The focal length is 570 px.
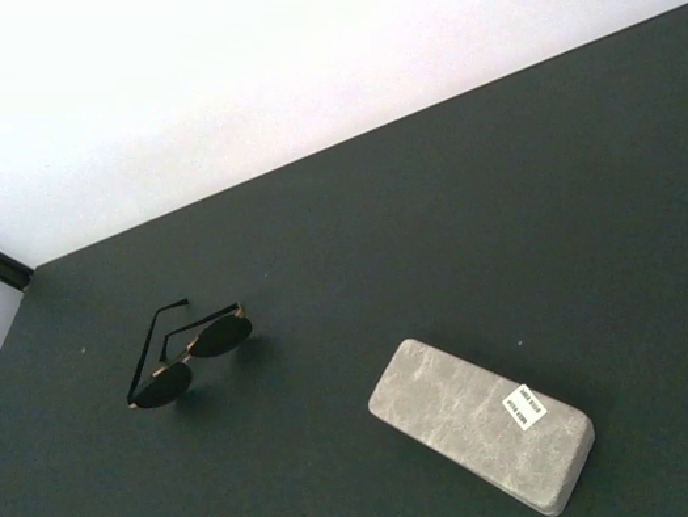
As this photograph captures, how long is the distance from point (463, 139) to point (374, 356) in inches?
9.84

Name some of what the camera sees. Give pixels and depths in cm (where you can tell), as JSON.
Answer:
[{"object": "grey stone-patterned glasses case", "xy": [480, 425]}, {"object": "sunglasses", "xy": [188, 354], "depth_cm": 57.8}]

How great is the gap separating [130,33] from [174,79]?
6.6 centimetres

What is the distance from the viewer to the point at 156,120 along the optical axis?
0.72 metres

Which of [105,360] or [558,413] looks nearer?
[558,413]

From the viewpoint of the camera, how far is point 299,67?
648 mm

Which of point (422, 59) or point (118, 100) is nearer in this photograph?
point (422, 59)

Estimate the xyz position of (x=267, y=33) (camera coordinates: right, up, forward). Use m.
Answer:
(-0.080, 0.242, 0.616)

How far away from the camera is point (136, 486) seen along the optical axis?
1.899ft

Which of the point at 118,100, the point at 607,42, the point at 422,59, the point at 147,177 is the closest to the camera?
the point at 607,42

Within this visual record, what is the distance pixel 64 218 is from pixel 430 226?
587mm

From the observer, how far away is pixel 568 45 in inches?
23.77

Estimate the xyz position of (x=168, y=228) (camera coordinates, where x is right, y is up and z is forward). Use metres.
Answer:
(-0.236, 0.041, 0.808)

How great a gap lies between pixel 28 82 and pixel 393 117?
42.0 cm

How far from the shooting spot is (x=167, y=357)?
0.66 meters

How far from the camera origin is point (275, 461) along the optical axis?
0.51 m

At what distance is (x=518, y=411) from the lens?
376 mm

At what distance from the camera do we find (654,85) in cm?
49.4
